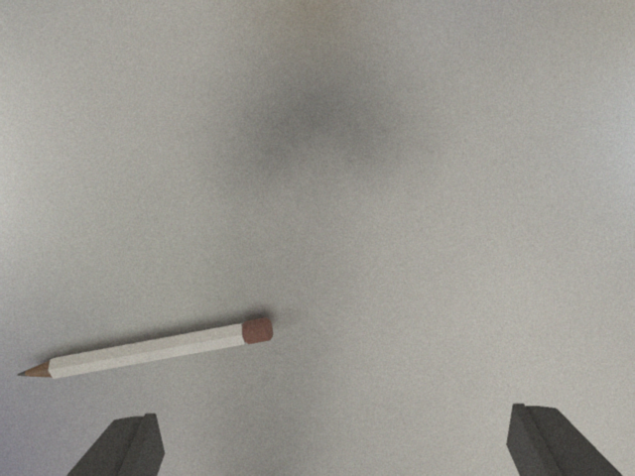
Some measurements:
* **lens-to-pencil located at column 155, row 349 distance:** 6.6 inches
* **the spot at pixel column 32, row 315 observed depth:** 6.7 inches
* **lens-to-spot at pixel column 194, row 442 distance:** 7.8 inches
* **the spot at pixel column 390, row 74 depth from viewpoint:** 5.4 inches
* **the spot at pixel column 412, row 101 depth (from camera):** 5.5 inches
